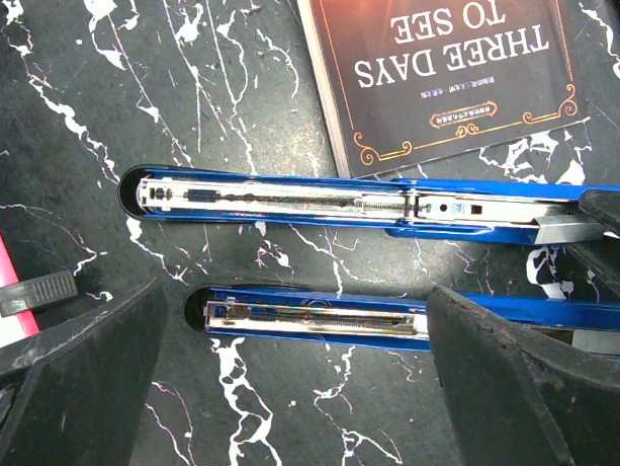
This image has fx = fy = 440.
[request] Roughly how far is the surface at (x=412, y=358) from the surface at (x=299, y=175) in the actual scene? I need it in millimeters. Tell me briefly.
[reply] About 122 mm, straight-line.
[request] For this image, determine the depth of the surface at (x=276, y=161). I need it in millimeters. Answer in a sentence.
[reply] I'd estimate 237 mm.
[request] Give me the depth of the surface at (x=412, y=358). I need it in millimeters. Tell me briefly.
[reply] 252 mm or so.
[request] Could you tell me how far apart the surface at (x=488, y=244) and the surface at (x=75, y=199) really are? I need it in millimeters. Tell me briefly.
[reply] Roughly 229 mm in a straight line.
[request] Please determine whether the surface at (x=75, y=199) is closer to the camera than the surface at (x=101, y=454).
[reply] no
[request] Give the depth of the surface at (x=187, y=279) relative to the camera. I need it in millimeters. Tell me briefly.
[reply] Close to 236 mm.
